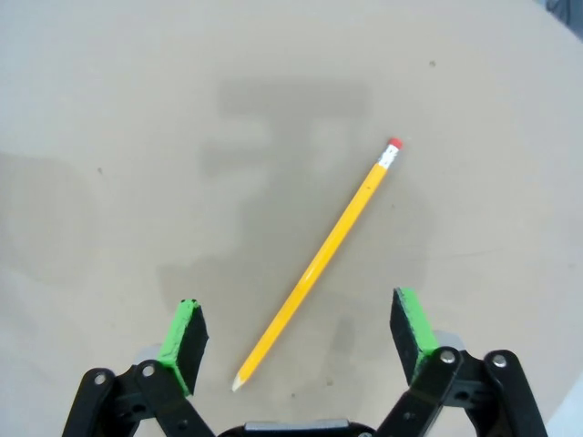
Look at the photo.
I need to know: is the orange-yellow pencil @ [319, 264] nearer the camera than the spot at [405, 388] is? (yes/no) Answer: Yes
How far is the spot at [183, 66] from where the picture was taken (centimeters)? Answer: 15.5 cm
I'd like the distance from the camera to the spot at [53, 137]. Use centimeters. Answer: 15.6 cm
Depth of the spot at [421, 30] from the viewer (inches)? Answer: 6.2 in
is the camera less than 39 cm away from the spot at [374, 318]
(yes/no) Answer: Yes
